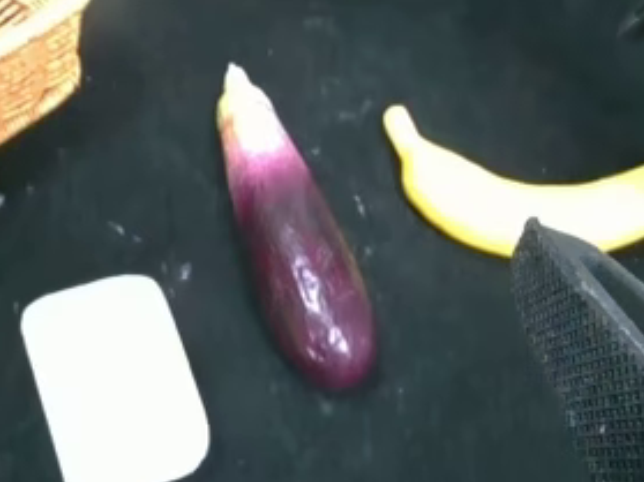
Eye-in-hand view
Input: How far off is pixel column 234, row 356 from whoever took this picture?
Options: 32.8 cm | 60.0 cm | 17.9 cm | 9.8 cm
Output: 32.8 cm
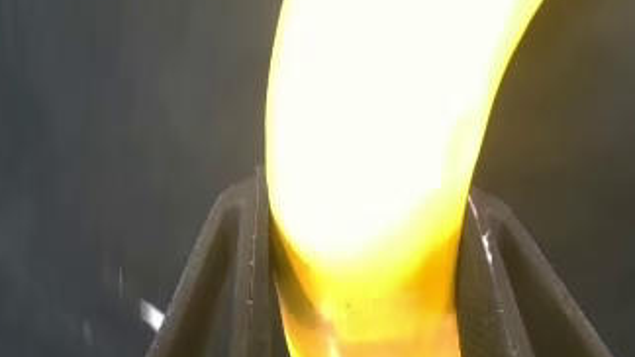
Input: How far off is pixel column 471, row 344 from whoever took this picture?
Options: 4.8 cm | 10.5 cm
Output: 10.5 cm
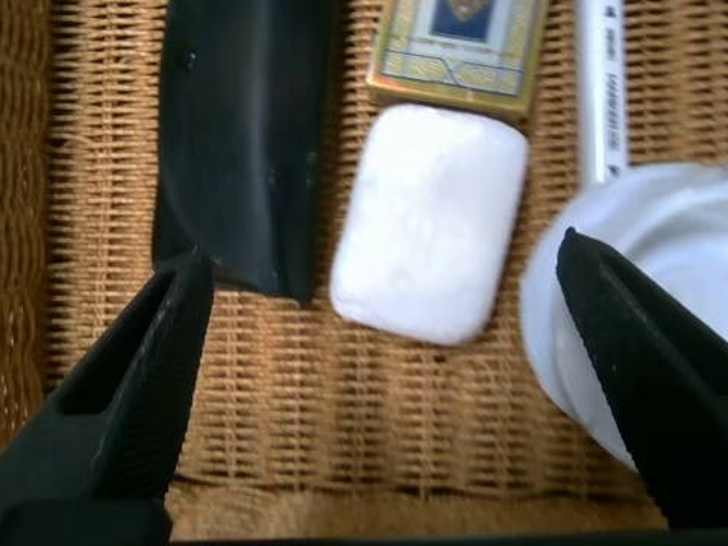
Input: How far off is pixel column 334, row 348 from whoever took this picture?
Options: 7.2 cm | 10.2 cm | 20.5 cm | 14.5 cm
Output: 20.5 cm
